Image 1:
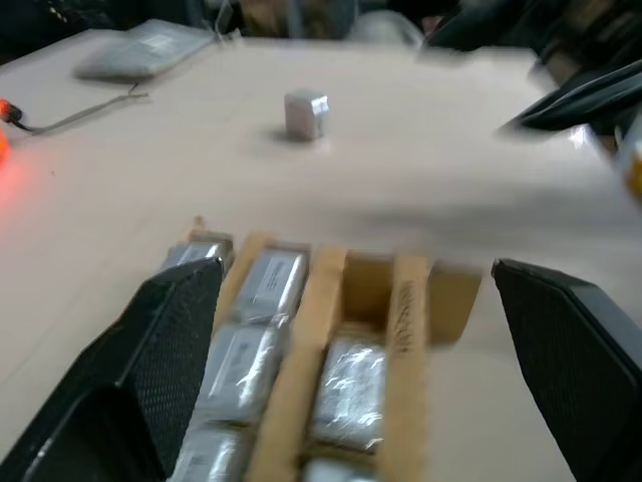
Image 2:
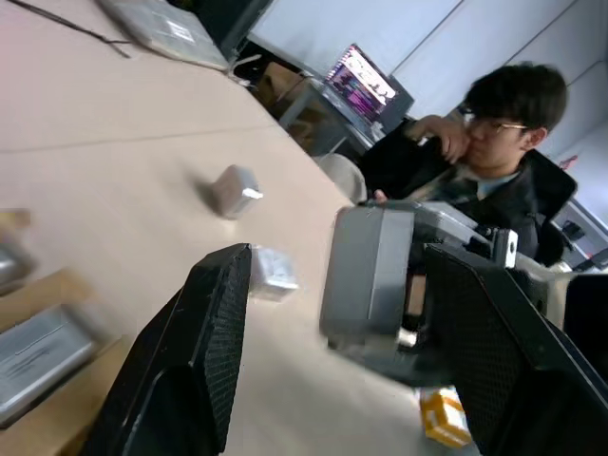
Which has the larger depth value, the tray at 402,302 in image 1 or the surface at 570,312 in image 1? the tray at 402,302 in image 1
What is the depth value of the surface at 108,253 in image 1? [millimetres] 277 mm
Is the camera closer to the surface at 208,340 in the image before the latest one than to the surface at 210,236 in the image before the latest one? yes
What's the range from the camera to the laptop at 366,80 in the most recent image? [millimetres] 1601 mm
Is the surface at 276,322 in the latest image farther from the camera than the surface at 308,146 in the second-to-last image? no
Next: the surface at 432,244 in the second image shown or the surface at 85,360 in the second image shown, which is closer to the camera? the surface at 432,244 in the second image shown
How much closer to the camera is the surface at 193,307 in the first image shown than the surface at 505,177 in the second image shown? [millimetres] 870 mm
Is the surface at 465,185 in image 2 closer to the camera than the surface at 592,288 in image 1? no
